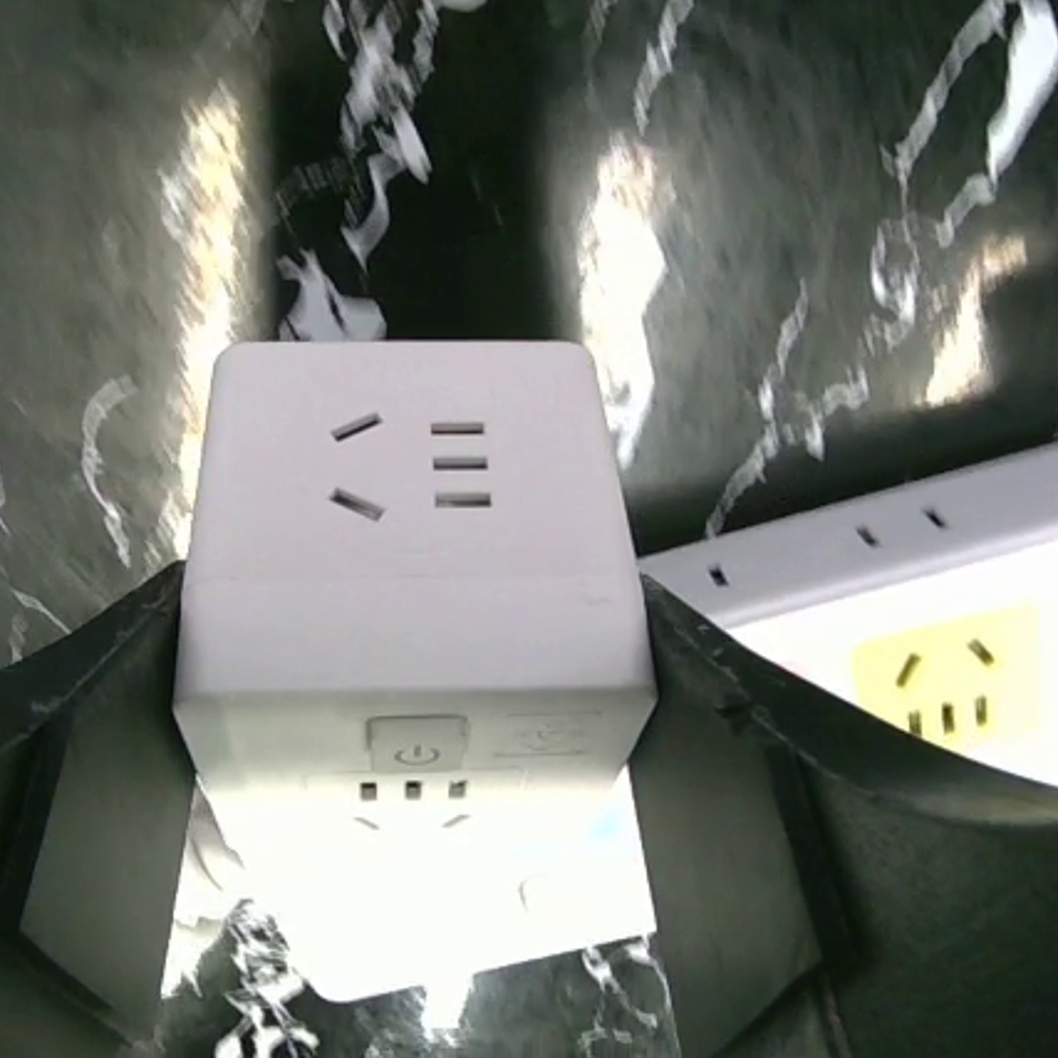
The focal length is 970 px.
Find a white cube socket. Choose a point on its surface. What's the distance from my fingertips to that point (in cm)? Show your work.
Where the fingertips would meet: pixel (419, 598), depth ≈ 14.9 cm
White cube socket: pixel (417, 526), depth ≈ 12.6 cm
Ahead = object depth - fingertip depth = 12.6 - 14.9 = -2.3 cm
Right of the fingertips ≈ 0.0 cm
Down from the fingertips ≈ -1.2 cm
Straight-line distance = √(ahead² + right² + down²) = √((-2.3)² + 0.0² + (-1.2)²) = 2.6 cm
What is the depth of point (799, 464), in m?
0.194
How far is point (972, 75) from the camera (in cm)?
16.3
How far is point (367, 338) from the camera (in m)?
0.182
